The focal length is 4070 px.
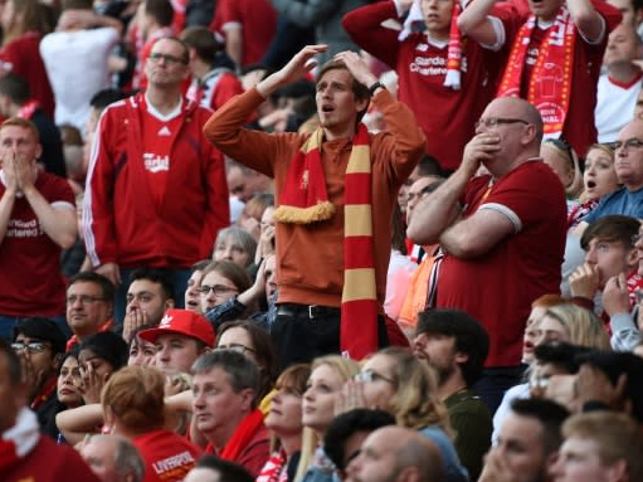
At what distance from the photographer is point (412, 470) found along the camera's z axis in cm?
1431

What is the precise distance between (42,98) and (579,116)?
1175 centimetres

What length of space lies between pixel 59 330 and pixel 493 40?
11.0 ft

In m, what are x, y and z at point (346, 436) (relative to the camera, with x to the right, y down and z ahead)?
(0.10, 0.74, 15.44)

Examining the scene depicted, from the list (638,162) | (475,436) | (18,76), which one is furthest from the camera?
(18,76)

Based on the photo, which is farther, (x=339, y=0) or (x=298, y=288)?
(x=339, y=0)

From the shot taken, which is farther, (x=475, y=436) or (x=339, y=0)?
(x=339, y=0)

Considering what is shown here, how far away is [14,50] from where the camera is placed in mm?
34996

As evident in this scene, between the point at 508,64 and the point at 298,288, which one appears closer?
the point at 298,288

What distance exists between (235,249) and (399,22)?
2.08m

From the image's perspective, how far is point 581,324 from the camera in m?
17.3

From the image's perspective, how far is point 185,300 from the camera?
24.1m

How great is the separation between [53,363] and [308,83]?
8501 millimetres

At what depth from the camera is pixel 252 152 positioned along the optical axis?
2043 cm

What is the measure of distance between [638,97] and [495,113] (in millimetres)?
5789

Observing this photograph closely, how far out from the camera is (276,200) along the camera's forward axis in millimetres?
20420

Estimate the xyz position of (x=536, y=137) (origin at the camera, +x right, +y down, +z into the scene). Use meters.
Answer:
(1.04, -0.50, 19.70)

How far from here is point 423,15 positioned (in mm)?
25165

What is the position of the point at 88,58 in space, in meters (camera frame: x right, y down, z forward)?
(-1.96, -1.54, 34.26)

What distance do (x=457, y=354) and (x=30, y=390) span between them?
215 inches

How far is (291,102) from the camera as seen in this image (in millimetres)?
30873

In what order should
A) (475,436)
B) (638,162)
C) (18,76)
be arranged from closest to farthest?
1. (475,436)
2. (638,162)
3. (18,76)

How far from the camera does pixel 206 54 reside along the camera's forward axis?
31988 mm
